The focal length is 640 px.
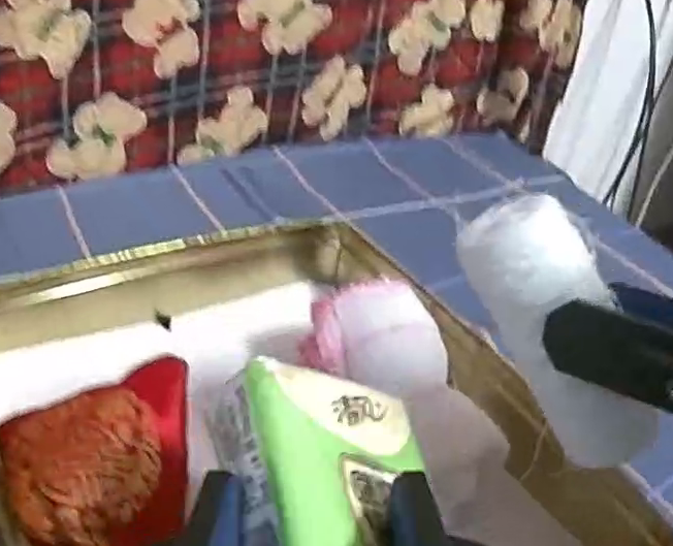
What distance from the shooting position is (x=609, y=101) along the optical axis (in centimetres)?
75.9

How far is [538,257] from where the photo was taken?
0.153 metres

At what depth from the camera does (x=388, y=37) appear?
524 millimetres

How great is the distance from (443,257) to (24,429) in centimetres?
29.7

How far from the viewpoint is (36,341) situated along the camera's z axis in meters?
0.270

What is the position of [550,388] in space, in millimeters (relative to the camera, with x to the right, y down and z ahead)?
(57, 30, 158)

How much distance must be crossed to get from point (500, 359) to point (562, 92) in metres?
0.489

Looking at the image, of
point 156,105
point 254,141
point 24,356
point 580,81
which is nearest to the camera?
point 24,356

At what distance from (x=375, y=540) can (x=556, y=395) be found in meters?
0.072

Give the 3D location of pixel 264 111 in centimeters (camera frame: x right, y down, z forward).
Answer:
(-5.8, -13.3, 50.6)

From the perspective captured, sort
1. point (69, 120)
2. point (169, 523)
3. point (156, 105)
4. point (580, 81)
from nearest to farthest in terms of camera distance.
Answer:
point (169, 523) → point (69, 120) → point (156, 105) → point (580, 81)

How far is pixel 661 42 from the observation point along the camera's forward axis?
733 millimetres

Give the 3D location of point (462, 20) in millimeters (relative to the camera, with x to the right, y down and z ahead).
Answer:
(120, -241, 558)

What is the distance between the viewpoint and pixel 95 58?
0.401 meters

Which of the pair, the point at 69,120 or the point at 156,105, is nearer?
the point at 69,120

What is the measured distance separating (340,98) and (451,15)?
5.23 inches

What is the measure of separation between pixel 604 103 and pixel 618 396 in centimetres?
71.7

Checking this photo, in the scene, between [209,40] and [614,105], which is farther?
[614,105]

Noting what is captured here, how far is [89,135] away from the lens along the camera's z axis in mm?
433

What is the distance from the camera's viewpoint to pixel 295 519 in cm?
10.5

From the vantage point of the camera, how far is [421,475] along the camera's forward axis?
4.61 inches

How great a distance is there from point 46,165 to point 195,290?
0.659 ft

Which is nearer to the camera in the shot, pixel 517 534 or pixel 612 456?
pixel 612 456
